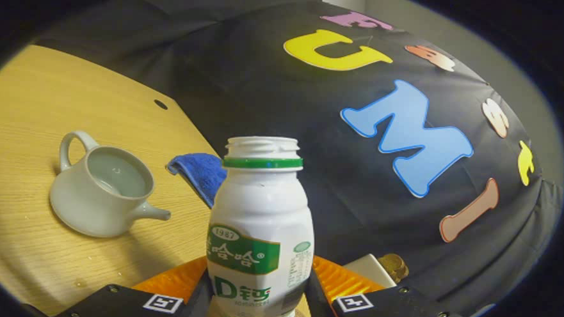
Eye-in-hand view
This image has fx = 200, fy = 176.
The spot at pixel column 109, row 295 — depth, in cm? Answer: 3.5 cm
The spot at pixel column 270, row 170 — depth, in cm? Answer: 8.8 cm
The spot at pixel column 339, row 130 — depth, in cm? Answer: 50.4 cm
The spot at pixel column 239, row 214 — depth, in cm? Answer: 8.2 cm
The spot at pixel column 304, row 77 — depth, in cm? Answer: 53.3 cm
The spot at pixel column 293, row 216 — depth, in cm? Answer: 8.8 cm
